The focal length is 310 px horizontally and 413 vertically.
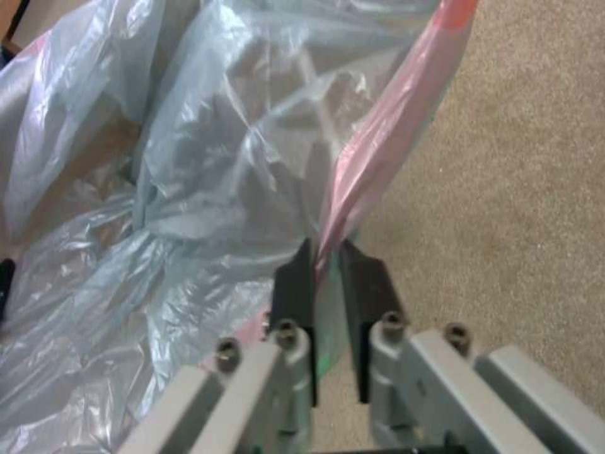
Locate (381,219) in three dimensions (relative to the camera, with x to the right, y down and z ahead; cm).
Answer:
(12.5, -1.2, 49.3)

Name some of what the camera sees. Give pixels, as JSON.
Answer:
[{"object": "pink rim band", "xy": [384, 152]}]

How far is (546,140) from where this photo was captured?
392 millimetres

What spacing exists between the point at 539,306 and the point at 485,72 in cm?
26.9

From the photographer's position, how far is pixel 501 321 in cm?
37.7

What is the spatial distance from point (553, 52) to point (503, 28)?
0.269 feet

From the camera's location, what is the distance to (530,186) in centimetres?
38.8

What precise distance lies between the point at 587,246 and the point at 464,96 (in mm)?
223

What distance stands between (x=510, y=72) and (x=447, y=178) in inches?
5.77

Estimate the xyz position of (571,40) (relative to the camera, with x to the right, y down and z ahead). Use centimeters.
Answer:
(37.0, -19.6, 41.8)

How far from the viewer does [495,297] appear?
0.39 m

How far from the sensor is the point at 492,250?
397mm

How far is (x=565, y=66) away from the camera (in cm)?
40.8

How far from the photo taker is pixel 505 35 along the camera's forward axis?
467 mm

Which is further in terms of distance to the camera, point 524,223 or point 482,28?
point 482,28

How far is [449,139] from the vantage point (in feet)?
1.52

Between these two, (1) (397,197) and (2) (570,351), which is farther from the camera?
(1) (397,197)
